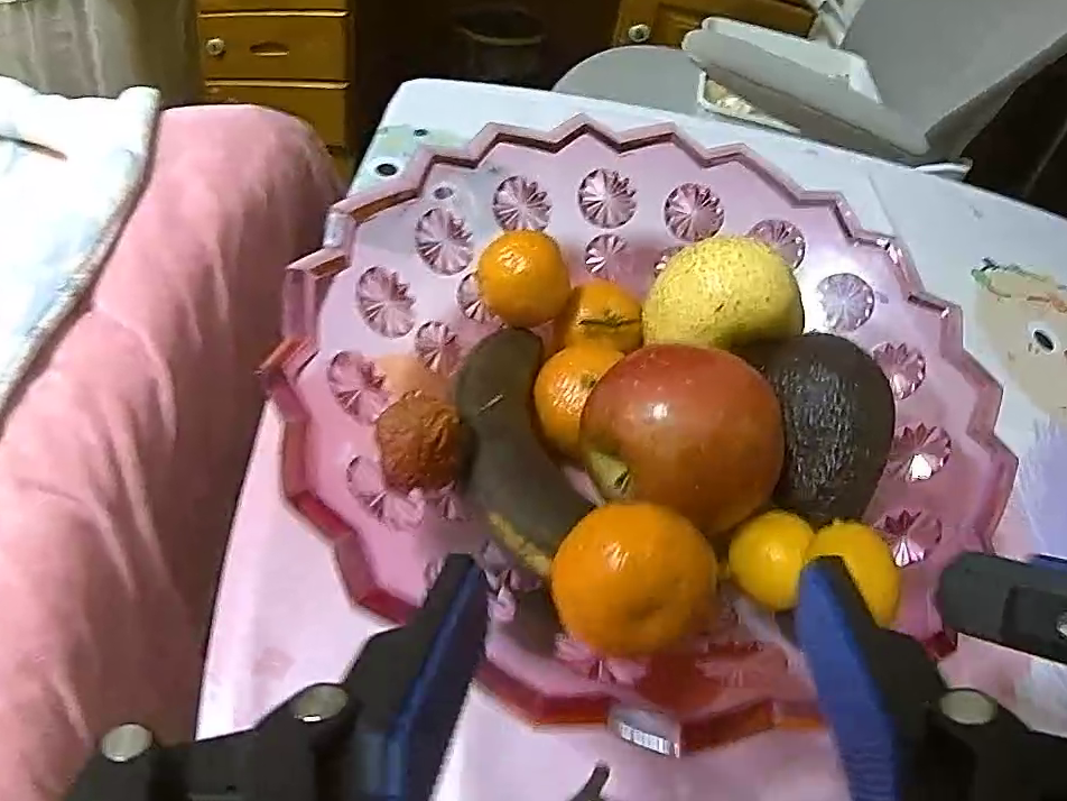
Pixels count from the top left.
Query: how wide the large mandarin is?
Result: 1.8 in
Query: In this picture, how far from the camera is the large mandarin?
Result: 6.9 in
